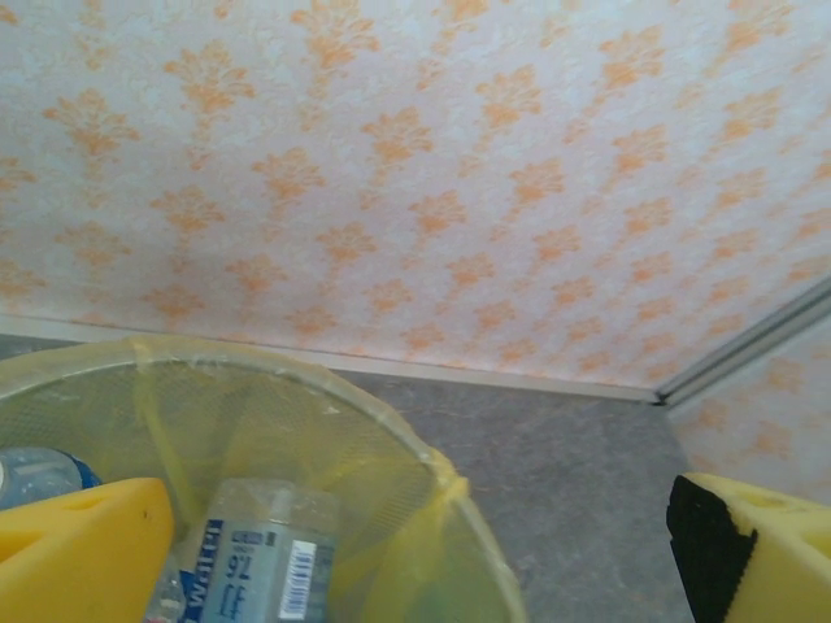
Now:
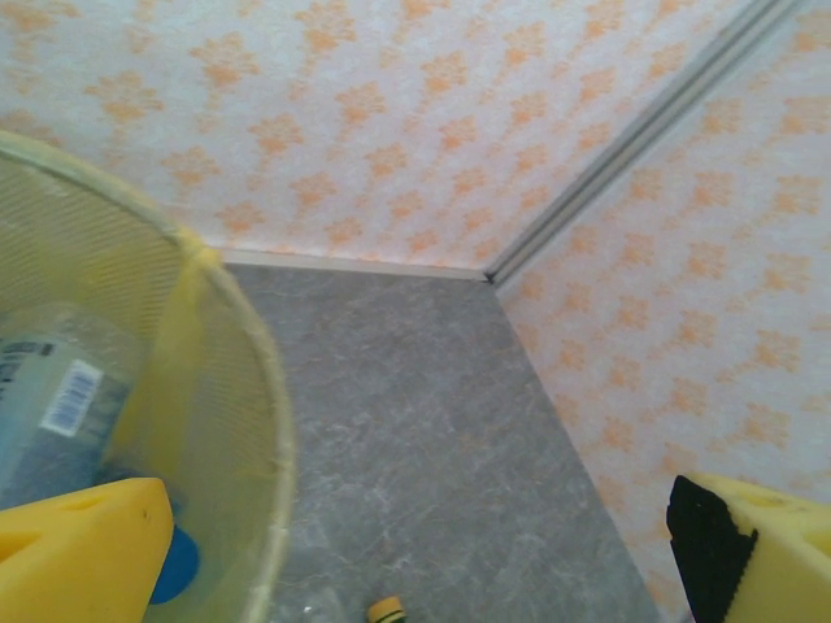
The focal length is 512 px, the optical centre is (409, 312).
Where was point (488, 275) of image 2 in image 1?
[660, 396]
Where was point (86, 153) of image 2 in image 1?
[304, 285]
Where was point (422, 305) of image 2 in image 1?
[591, 432]
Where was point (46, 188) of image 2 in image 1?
[322, 405]
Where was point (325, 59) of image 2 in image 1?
[530, 207]
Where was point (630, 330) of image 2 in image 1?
out of view
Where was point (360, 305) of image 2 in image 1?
[528, 429]
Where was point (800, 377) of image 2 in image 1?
out of view
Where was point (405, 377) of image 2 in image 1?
[573, 515]
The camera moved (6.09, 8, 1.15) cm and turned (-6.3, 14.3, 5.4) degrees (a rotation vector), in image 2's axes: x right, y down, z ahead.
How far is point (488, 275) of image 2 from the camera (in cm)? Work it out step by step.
Same point in image 1: (660, 396)
Lens distortion: small
With the camera's turn undone = (660, 396) rotated by (6.3, -14.3, -5.4) degrees = (518, 318)
Parallax in y = 318 - 275 = 43 px
Pixels from centre = 318 - 312 = 6 px
Depth = (focal length * move down - pixels from centre * move ahead) / parallax = (512 * 8 - 6 * 1.15) / 43 = (4096 - 6.9) / 43 = 4089.1 / 43 = 95.1 cm
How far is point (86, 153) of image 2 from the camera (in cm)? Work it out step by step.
Same point in image 1: (304, 285)
Lens distortion: small
With the camera's turn undone = (304, 285) rotated by (6.3, -14.3, -5.4) degrees = (153, 240)
Parallax in y = 240 - 153 = 87 px
Pixels from centre = 240 - 312 = -72 px
Depth = (focal length * move down - pixels from centre * move ahead) / parallax = (512 * 8 - (-72) * 1.15) / 87 = (4096 - (-82.8)) / 87 = 4178.8 / 87 = 48.0 cm
